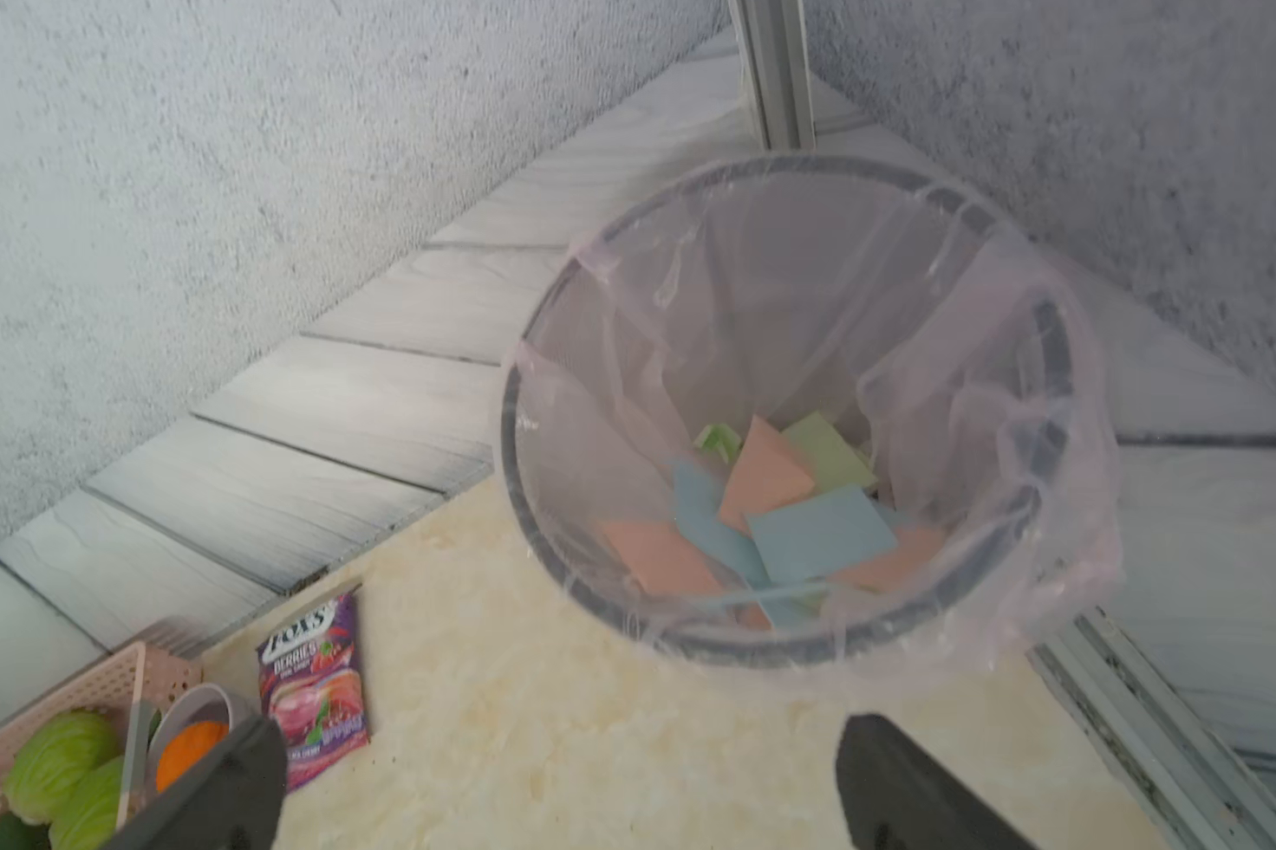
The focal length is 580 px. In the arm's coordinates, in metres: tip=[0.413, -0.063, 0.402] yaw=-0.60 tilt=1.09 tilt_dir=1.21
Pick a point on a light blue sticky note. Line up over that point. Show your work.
Light blue sticky note: at (831, 531)
Where the gripper would land: (810, 777)
Gap right in the image: about 0.047 m
Gap up in the image: about 0.111 m
Image right, in the arm's axes = (cos(yaw), sin(yaw)) = (cos(-0.60), sin(-0.60)) = (0.825, -0.565)
Image up, in the arm's axes = (-sin(yaw), cos(yaw)) = (0.565, 0.825)
Move = gap right * image right + gap up * image up = 0.047 * (0.825, -0.565) + 0.111 * (0.565, 0.825) = (0.101, 0.065) m
Target = tip + move = (0.413, -0.063) + (0.101, 0.065) = (0.514, 0.002) m
Distance to move = sqrt(0.101^2 + 0.065^2) = 0.120 m
Already lined up (within 0.02 m)? 0.120 >= 0.02, so no
